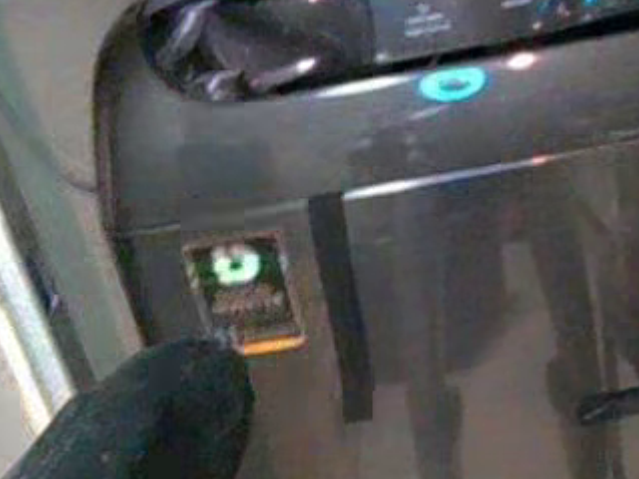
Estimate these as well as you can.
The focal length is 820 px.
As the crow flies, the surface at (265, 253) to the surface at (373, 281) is 1.9in.
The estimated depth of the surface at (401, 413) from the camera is 15.2in.
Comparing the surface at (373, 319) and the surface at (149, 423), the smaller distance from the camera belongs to the surface at (149, 423).
